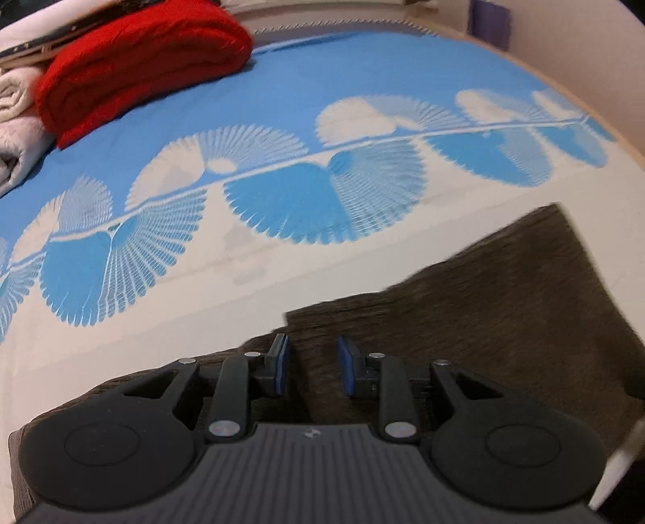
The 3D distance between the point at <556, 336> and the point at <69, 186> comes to 75 cm.
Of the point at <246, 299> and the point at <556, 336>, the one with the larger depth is the point at <246, 299>.
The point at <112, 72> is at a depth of 46 cm.
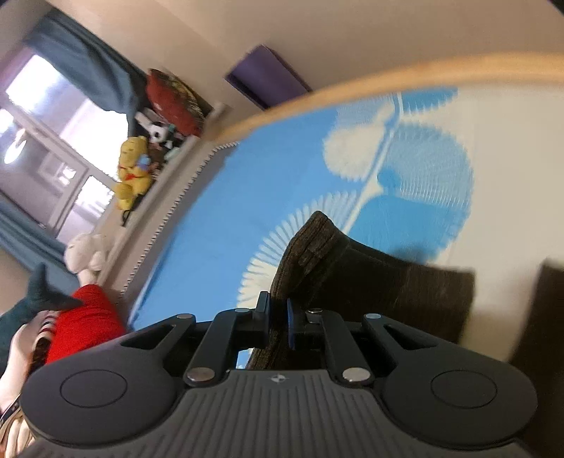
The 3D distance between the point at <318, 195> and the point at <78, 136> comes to 202 cm.
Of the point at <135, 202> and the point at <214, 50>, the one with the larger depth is the point at <135, 202>.
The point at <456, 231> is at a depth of 23 cm.
